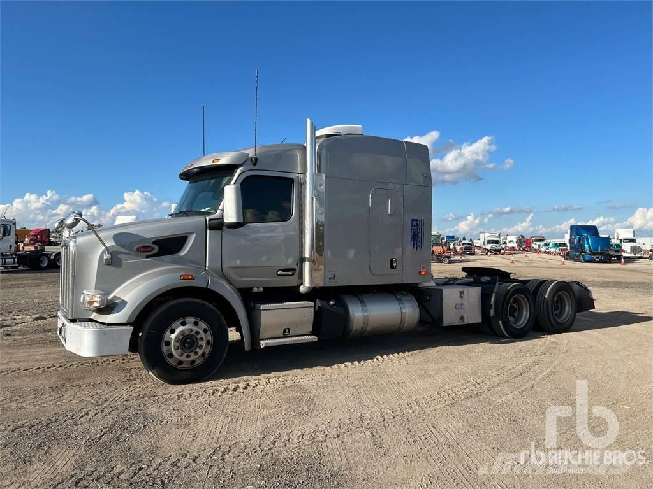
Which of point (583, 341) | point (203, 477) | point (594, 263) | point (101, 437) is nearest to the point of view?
point (203, 477)

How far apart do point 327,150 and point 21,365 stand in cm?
525

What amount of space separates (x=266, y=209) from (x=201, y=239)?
99 centimetres

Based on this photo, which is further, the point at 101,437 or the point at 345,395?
the point at 345,395

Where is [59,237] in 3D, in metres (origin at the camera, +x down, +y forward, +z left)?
(-0.11, 6.56, 3.96)

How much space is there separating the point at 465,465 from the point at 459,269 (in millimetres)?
24314

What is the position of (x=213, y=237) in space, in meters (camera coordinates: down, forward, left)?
(-0.09, 5.81, 1.48)

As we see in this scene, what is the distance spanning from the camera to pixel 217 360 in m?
5.58

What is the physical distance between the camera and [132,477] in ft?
10.8

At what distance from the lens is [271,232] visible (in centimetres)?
617

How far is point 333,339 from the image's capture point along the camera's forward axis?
26.7ft

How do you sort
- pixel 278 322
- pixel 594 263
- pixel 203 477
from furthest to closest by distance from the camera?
pixel 594 263 > pixel 278 322 > pixel 203 477

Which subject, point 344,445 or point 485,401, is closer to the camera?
point 344,445

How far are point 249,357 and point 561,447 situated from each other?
171 inches

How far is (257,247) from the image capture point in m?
6.09

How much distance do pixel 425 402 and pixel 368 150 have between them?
3.82m

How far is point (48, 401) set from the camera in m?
4.82

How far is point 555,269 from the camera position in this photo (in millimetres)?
29359

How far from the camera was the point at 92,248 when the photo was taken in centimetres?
528

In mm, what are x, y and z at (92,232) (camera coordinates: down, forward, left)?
(-145, 5430, 2868)

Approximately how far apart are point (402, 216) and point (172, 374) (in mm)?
4128

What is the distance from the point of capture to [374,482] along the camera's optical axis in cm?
326

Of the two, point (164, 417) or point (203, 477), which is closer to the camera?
point (203, 477)
